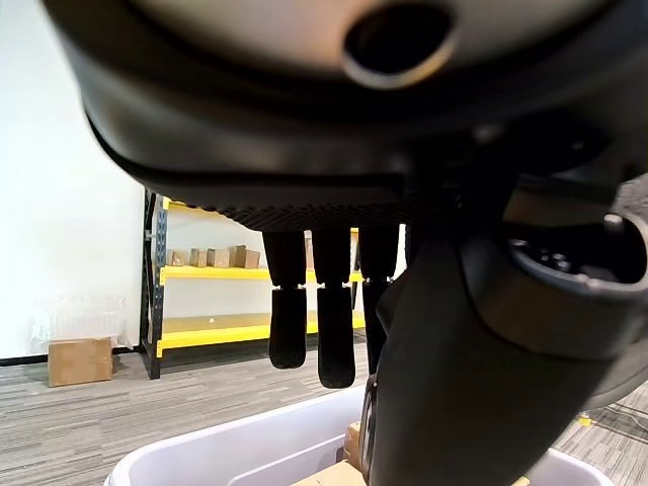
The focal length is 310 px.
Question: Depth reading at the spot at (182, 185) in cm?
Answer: 6.4 centimetres

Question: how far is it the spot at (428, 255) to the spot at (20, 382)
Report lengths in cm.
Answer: 179.9 centimetres

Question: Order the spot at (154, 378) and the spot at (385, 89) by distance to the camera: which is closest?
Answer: The spot at (385, 89)

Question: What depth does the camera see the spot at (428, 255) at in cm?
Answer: 6.8 centimetres

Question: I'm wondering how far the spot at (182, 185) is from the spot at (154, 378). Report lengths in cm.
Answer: 161.7 centimetres

